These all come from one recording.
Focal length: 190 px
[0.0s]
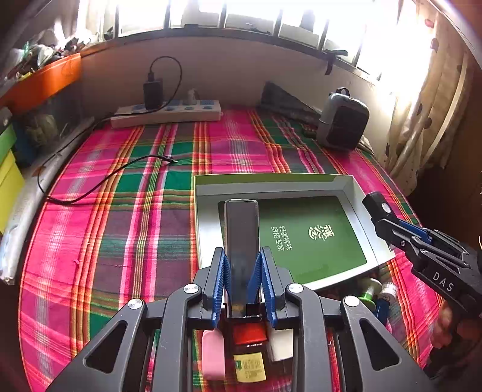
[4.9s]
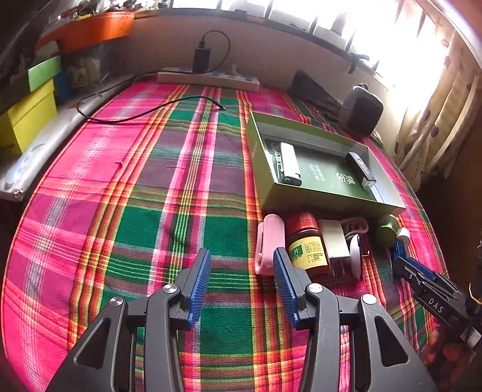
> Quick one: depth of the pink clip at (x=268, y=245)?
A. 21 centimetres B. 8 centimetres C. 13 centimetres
C.
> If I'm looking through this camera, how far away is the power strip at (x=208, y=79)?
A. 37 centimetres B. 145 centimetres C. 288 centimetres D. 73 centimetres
A.
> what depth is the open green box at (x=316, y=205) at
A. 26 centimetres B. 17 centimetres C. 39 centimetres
B.
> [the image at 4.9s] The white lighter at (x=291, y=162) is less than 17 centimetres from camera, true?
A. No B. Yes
A.
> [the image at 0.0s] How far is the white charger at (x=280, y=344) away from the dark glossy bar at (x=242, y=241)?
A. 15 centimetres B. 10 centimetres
B.
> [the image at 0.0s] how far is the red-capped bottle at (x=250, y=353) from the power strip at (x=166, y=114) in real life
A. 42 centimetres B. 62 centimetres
A.
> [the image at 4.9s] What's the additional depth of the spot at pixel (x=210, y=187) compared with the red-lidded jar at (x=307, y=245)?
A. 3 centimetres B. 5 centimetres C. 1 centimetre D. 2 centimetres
B.
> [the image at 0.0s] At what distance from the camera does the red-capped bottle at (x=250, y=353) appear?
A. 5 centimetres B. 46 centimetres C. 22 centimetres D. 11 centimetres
D.
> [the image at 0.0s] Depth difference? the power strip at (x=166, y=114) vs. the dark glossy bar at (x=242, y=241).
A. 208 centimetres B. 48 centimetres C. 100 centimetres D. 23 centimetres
D.
